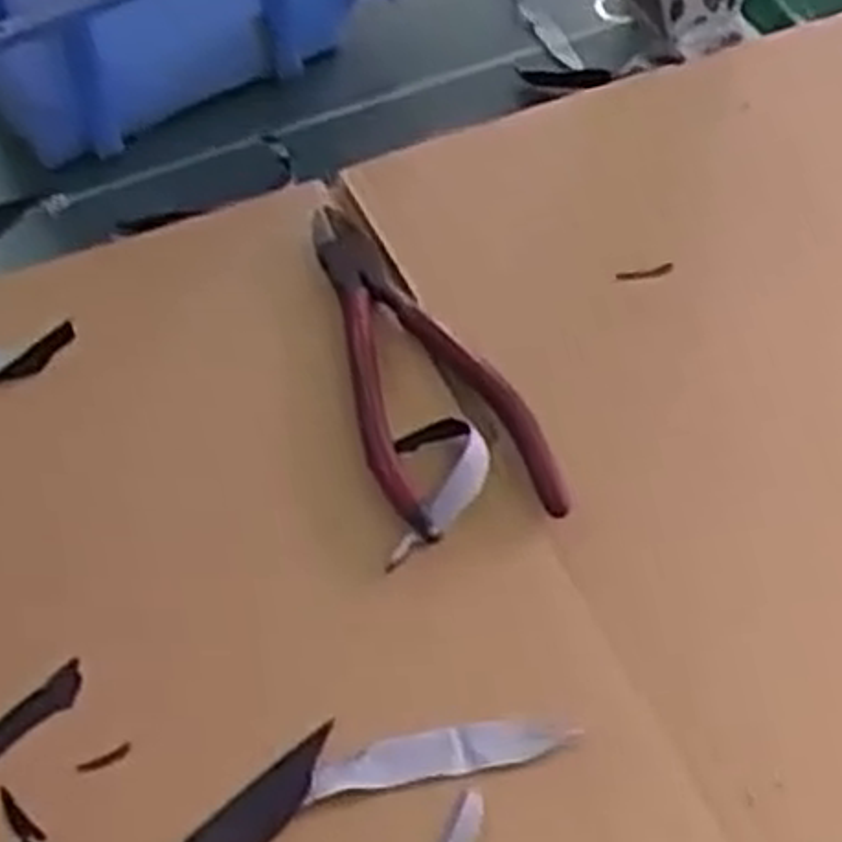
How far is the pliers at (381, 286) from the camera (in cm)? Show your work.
Opposite edges: (322, 207), (565, 516)
Physical size parallel to the image plane ≈ 14.0 cm
Size in pixels = √((565 - 322)² + (516 - 207)²) = 393 px
Focal length ≈ 1410 px
Distance = focal length · physical size / size in pixels = 1410 · 14.0 / 393 = 50.2 cm
